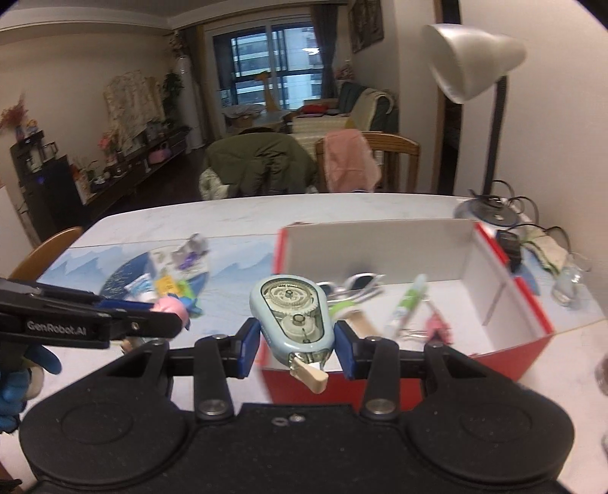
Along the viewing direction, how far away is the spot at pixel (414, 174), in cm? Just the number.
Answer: 112.3
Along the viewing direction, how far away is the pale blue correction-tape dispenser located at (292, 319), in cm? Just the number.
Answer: 14.1
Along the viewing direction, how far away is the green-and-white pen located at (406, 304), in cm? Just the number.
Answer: 35.8
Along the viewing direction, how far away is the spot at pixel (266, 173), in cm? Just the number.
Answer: 135.3
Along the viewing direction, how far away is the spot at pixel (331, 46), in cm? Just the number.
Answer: 368.5
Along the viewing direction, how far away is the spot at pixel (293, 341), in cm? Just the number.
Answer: 13.1
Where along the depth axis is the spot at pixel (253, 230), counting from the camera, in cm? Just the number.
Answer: 59.5
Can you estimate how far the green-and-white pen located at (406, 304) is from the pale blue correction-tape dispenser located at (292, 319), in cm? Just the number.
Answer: 26.5
